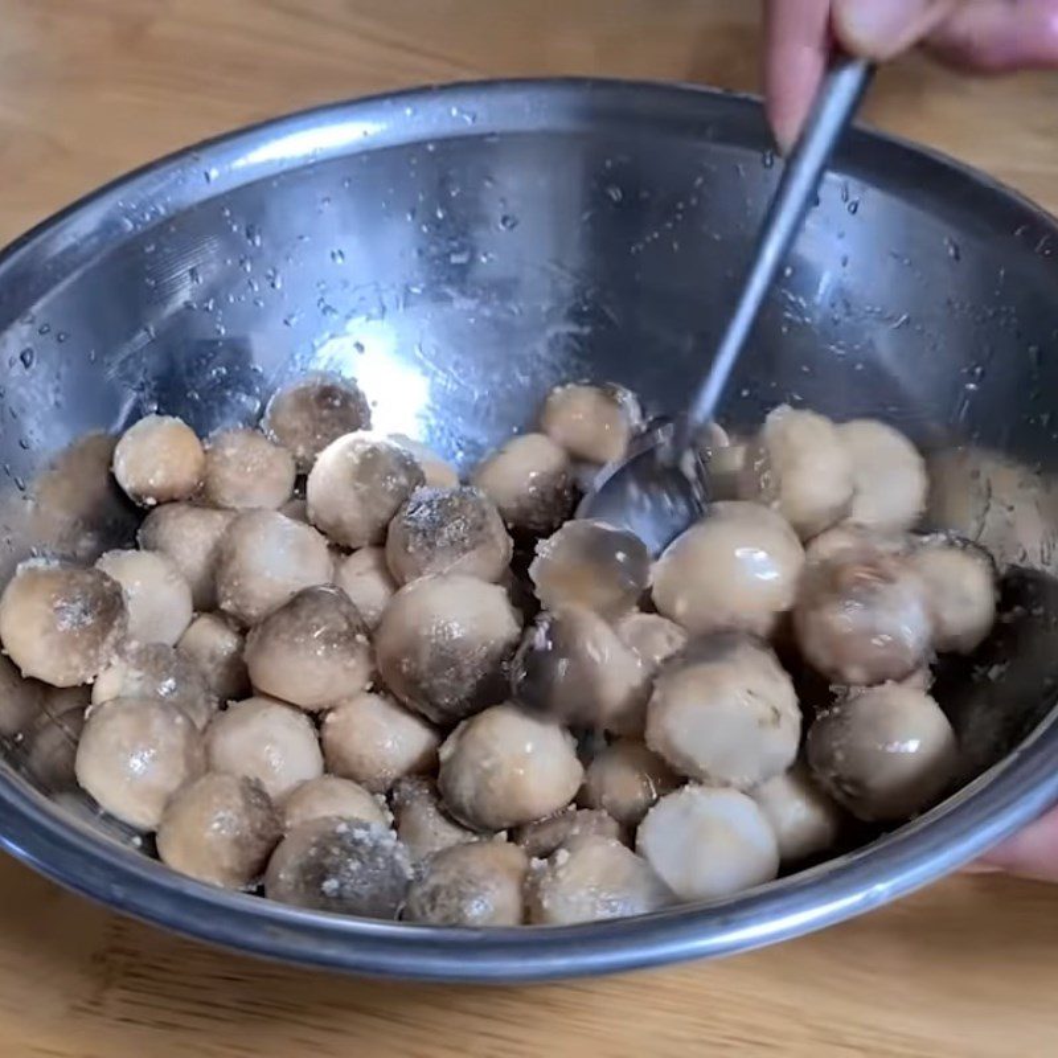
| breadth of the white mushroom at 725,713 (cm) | 3.5 |
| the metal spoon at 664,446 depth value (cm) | 59.1 |
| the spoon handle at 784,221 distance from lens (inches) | 22.2 |
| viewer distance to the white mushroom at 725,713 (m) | 0.516 |
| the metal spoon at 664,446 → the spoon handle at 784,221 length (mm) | 65 |
